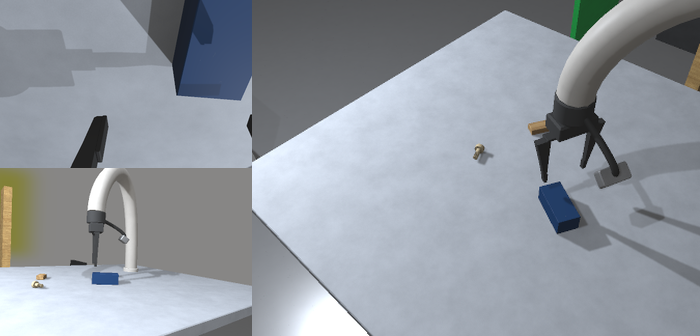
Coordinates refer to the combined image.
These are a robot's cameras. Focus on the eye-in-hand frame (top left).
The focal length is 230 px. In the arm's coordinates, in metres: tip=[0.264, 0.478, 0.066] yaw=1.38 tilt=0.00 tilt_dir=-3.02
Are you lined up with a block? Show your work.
Block: at (230, 13)
Going straight down, the gripper lands at: (169, 58)
Offset right in the image ≈ 0.029 m
Offset up in the image ≈ 0.059 m
Image right, in the arm's axes = (cos(yaw), sin(yaw)) = (cos(1.38), sin(1.38)) = (0.190, 0.982)
Image up, in the arm's axes = (-sin(yaw), cos(yaw)) = (-0.982, 0.190)
Move = offset right × image right + offset up × image up = 0.029 × (0.190, 0.982) + 0.059 × (-0.982, 0.190) = (-0.052, 0.040) m
Target = tip + move = (0.264, 0.478) + (-0.052, 0.040) = (0.212, 0.518) m
Length of the move = √((-0.052)² + 0.040²) = 0.066 m
Lined up (within 0.02 m)? 0.066 ≥ 0.02, so no
